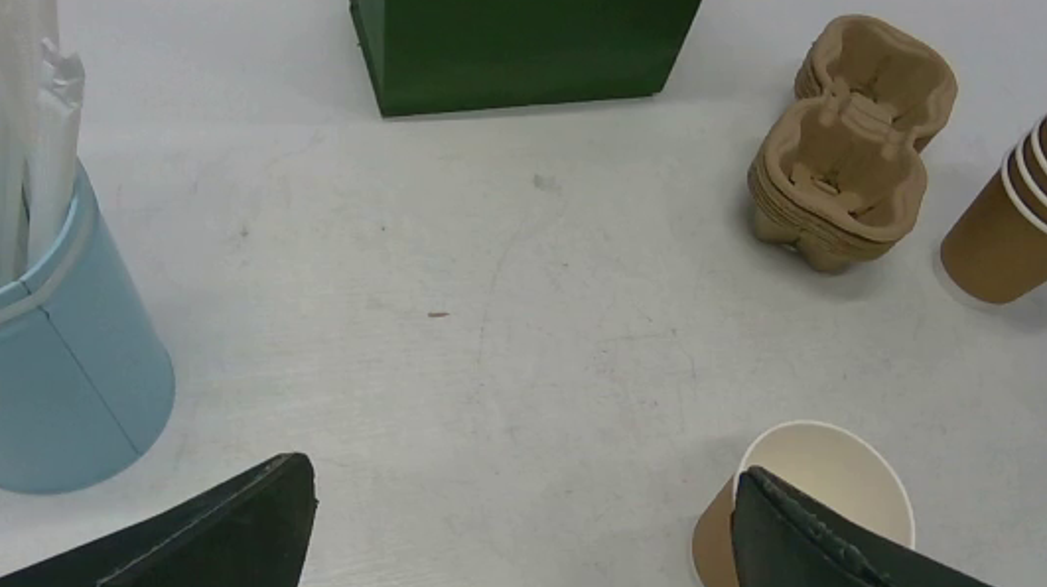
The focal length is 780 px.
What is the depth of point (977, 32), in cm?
71.2
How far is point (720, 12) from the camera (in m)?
0.644
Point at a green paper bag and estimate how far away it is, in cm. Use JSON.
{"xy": [531, 6], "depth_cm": 46.8}
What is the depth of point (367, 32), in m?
0.501
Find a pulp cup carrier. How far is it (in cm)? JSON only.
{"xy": [848, 144], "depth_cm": 52.2}
